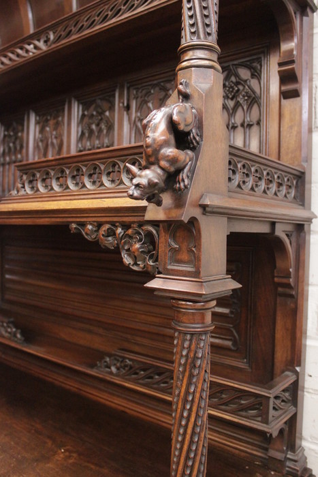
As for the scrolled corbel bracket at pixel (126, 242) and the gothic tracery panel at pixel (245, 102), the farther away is the gothic tracery panel.
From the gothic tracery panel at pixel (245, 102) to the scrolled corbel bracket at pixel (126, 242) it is 16 inches.
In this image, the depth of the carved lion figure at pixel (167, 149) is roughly 30 inches.
